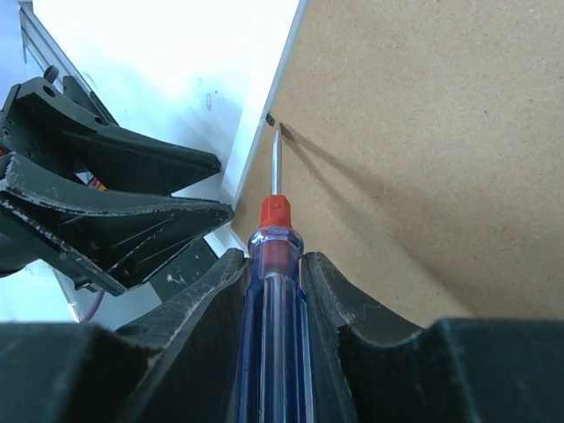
Q: how far the backing board at (x=485, y=177) from the white border strip at (x=246, y=144)
Roughly is fine.
A: 14 cm
Q: Can you tell how far point (x=535, y=75) is from the camera? Roughly is fine.
A: 12 cm
Q: Camera-wise, point (x=3, y=263) or the backing board at (x=485, y=177), which is closer?
A: the backing board at (x=485, y=177)
Q: Determine whether the white border strip at (x=246, y=144) is positioned farther from the camera than the screwdriver at (x=271, y=352).
A: yep
Q: Find the real distance, not the image one, between the screwdriver at (x=271, y=352) and point (x=297, y=160). Roughly is fine.
A: 13 cm
Q: Distance to point (x=123, y=179) exceeds distance to point (x=378, y=33) by how much? Roughly is fine.
A: 10 cm
Q: point (x=297, y=160) vs point (x=501, y=31), which is further away
A: point (x=297, y=160)
Q: Roughly how far is point (x=535, y=75) from point (x=34, y=205) in the actual scene? Roughly is fine.
A: 21 cm
